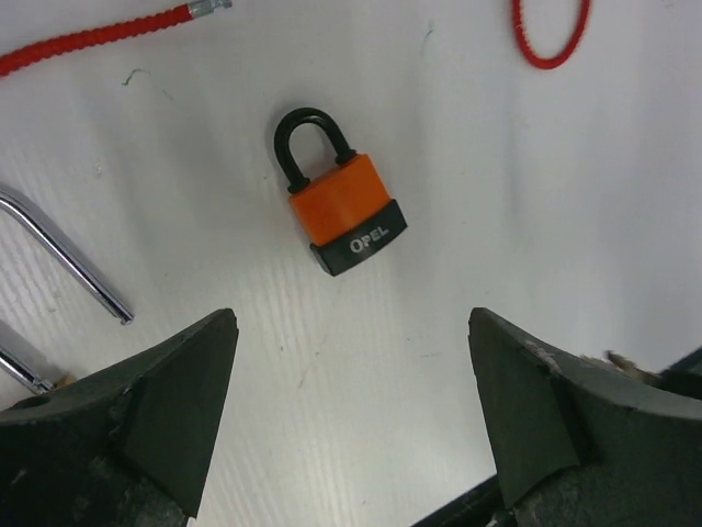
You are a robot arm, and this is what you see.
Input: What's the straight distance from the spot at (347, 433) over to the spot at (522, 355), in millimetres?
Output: 176mm
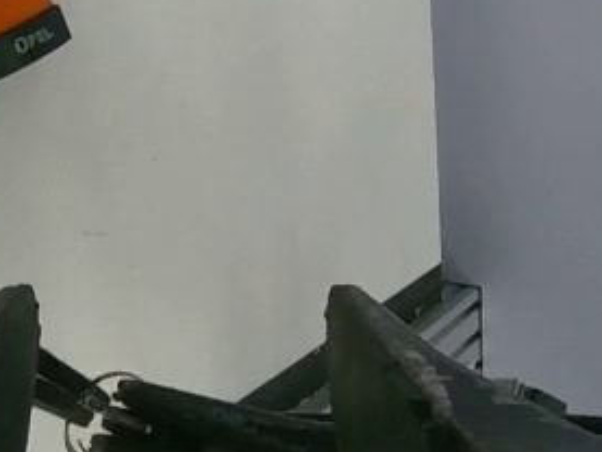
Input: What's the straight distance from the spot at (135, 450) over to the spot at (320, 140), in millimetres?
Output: 415mm
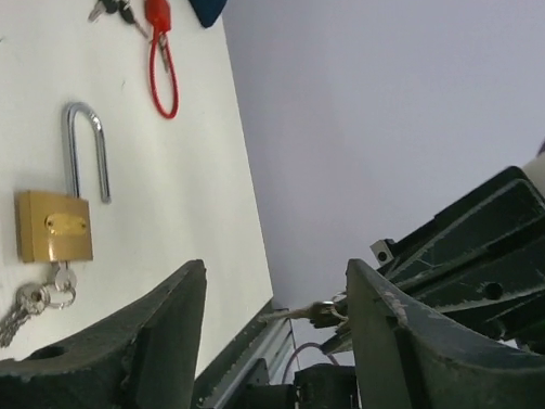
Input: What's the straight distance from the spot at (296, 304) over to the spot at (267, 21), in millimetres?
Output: 548mm
